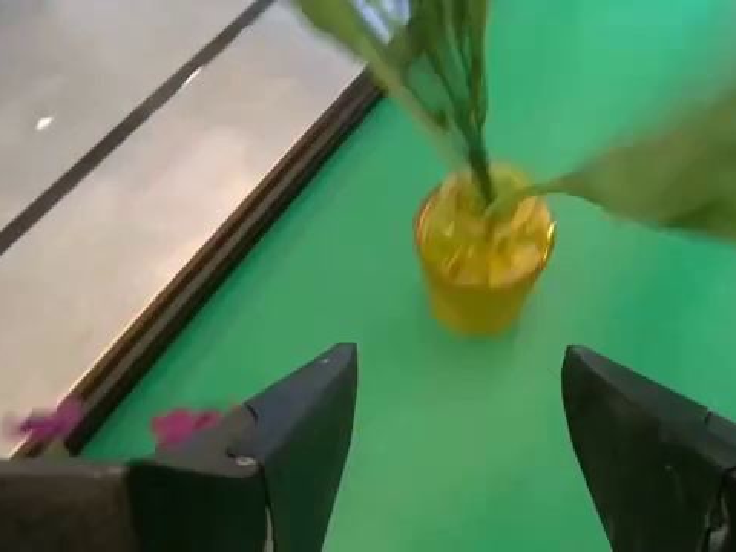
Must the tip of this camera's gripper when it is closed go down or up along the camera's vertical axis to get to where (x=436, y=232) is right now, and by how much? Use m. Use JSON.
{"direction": "up", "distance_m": 0.042}

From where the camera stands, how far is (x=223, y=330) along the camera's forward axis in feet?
1.068

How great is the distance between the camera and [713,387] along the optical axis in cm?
26.4

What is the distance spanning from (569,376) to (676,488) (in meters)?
0.035

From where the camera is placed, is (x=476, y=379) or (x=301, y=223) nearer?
(x=476, y=379)

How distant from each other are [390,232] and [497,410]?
13.9 cm

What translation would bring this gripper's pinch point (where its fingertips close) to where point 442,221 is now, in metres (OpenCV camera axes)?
(0.016, -0.047, 0.134)

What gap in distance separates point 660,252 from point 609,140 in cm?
10.1

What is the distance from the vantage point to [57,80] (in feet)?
4.929

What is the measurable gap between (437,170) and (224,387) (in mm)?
207

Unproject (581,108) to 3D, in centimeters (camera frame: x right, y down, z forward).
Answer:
(16.9, -13.3, 37.7)

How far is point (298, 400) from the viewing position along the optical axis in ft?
0.253

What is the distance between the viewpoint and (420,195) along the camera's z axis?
355 millimetres

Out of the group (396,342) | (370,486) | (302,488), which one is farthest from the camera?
(396,342)

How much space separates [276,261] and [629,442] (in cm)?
29.2

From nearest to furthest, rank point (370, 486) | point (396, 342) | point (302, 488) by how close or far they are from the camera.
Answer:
point (302, 488) → point (370, 486) → point (396, 342)

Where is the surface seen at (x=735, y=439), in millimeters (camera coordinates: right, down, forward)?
(48, 21, 60)

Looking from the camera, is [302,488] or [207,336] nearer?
[302,488]

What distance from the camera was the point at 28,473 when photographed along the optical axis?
1.49 inches

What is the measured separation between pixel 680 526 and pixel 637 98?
1.301 ft

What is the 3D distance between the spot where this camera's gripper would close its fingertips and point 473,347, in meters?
0.195

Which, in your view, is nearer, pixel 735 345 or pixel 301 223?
pixel 735 345

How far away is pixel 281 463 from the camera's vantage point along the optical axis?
0.212 feet

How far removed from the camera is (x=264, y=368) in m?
0.309

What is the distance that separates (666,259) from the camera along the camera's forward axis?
1.001ft

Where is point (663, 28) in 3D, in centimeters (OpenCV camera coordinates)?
(25.8, -21.7, 40.9)

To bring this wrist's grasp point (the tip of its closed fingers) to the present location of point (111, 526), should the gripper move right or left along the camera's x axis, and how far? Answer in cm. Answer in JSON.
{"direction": "left", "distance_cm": 4.0}
